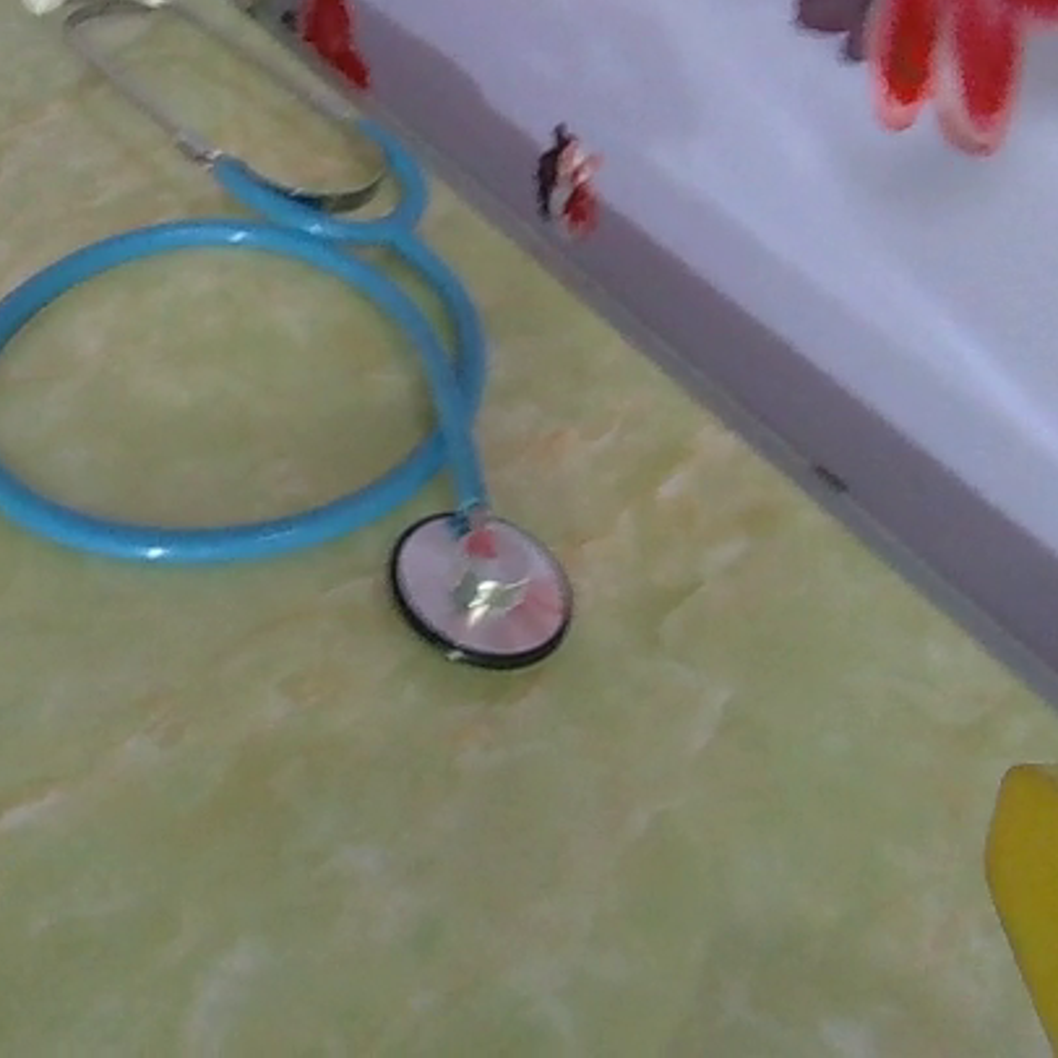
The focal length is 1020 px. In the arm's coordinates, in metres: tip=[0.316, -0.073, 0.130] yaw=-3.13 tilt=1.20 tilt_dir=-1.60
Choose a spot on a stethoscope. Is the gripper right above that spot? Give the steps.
Stethoscope: at (480, 590)
Spot straight below the gripper: below the picture
Error right in the picture ≈ 0.012 m
Error up in the picture ≈ 0.100 m
Picture right, in the arm's axes = (cos(yaw), sin(yaw)) = (cos(-3.13), sin(-3.13)) = (-1.000, -0.012)
Picture up, in the arm's axes = (-sin(yaw), cos(yaw)) = (0.012, -1.000)
Move = error right × picture right + error up × picture up = 0.012 × (-1.000, -0.012) + 0.100 × (0.012, -1.000) = (-0.011, -0.100) m
Goal = tip + move = (0.316, -0.073) + (-0.011, -0.100) = (0.305, -0.173) m
Length of the move = √((-0.011)² + (-0.100)²) = 0.101 m
Lined up (within 0.02 m)? 0.101 ≥ 0.02, so no
